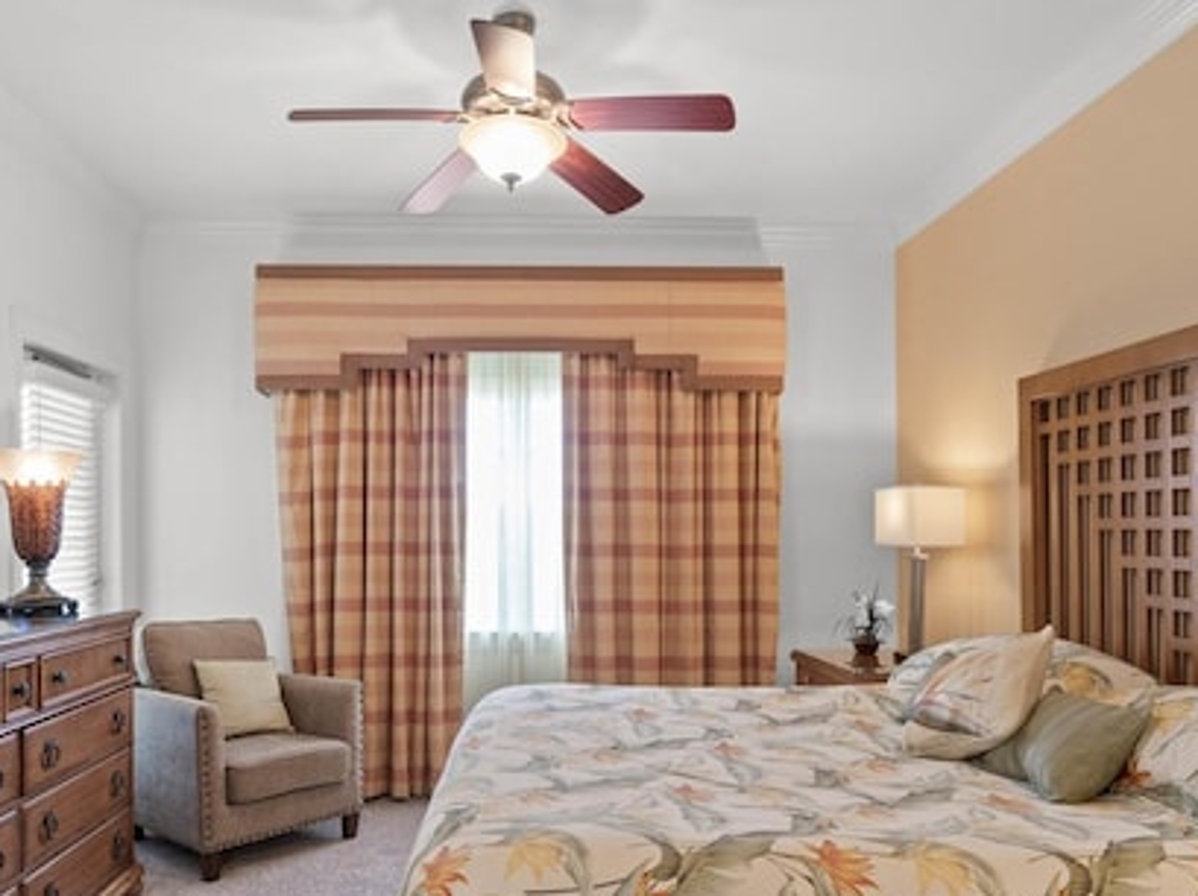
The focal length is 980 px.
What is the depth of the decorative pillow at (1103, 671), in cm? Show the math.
Edges: (1049, 664), (1157, 683)
True size ≈ 30.1 cm
Size in pixels = √((1157 - 1049)² + (683 - 664)²) = 110 px
Distance = focal length × true size / size in pixels = 980 × 30.1 / 110 = 268.2 cm
